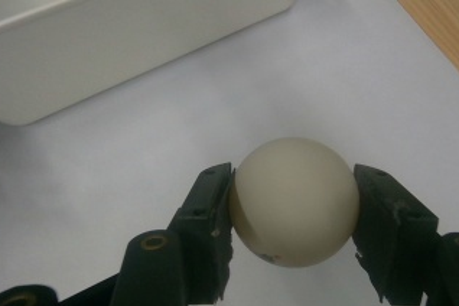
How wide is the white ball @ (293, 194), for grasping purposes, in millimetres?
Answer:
38
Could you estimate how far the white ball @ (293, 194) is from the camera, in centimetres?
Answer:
8.8
